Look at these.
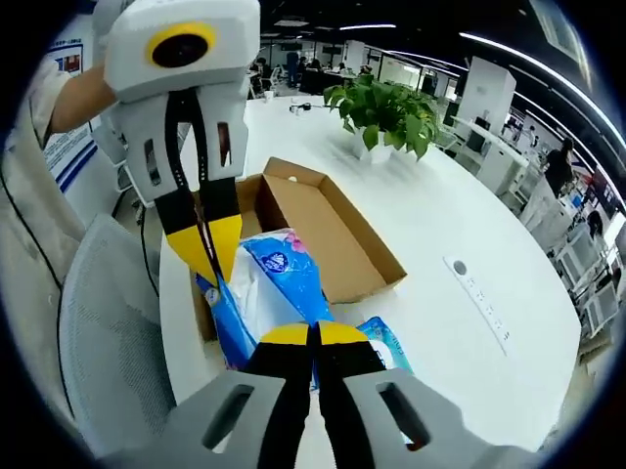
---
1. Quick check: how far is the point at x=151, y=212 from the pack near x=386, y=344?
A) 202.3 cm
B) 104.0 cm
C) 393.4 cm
A
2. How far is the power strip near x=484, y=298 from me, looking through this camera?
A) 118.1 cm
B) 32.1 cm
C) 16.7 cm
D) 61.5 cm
B
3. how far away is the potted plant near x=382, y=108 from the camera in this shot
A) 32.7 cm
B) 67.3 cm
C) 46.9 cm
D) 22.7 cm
C
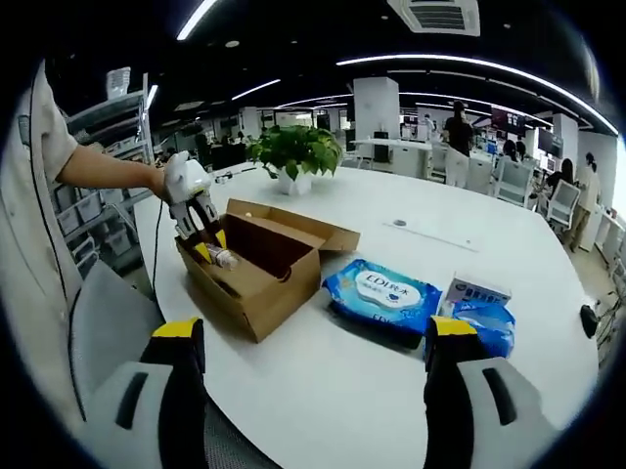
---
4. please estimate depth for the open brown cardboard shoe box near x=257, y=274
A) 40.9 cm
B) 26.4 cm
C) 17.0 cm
A
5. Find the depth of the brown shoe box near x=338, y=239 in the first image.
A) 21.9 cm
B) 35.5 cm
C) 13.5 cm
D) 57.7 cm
B
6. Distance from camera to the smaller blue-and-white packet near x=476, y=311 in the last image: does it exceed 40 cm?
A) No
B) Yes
A
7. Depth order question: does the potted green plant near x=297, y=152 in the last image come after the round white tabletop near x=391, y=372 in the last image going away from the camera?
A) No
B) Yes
B
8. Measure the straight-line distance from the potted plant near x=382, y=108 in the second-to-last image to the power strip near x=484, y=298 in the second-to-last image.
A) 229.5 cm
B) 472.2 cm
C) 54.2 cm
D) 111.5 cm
C
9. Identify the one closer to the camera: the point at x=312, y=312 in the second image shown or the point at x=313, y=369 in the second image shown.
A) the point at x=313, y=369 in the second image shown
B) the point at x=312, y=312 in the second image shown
A
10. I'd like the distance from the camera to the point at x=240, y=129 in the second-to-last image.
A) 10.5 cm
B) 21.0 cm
A
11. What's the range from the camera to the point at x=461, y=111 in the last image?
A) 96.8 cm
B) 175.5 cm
B
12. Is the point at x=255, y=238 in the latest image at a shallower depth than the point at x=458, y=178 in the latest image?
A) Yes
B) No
A
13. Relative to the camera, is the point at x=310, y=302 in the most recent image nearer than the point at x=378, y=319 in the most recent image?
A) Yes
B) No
B
